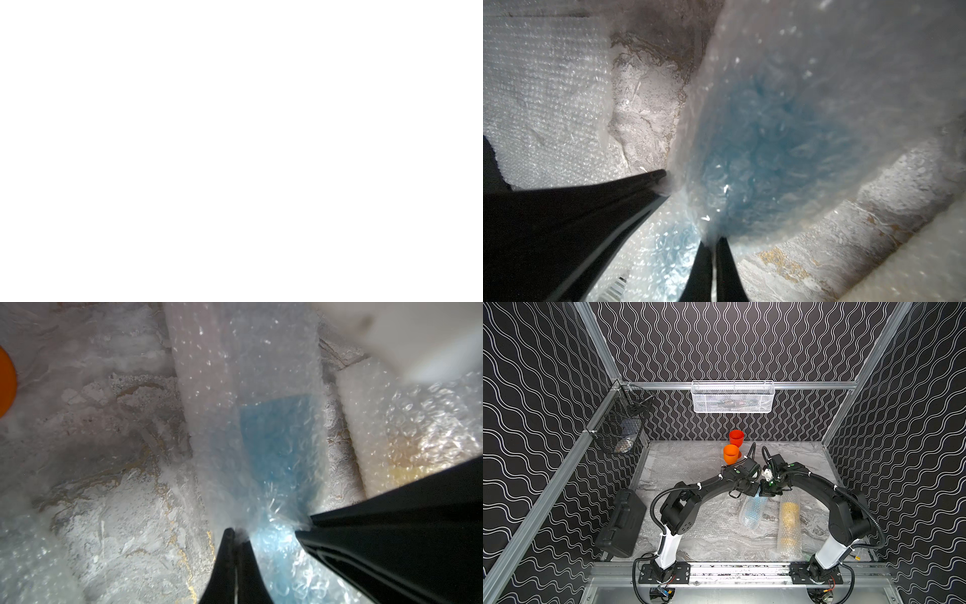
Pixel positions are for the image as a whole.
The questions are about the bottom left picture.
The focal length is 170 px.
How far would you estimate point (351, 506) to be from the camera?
7.9 centimetres

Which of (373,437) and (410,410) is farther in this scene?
(373,437)

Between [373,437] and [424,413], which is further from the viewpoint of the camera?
[373,437]

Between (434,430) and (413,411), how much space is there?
0.061ft

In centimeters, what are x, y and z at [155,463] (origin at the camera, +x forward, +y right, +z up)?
(15.4, -7.5, -1.5)

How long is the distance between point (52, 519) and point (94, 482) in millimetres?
41

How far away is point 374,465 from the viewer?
16.6 cm

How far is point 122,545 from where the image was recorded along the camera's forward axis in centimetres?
14.9

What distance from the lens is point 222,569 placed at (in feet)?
0.218

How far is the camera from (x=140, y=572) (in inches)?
6.00

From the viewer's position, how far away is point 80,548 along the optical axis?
0.466 feet

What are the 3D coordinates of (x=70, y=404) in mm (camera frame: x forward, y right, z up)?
(139, -139, 32)

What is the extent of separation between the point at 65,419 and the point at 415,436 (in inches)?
11.05

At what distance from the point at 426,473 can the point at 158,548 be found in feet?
0.763

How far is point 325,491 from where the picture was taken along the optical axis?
7.45 inches

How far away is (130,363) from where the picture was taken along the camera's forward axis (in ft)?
0.487

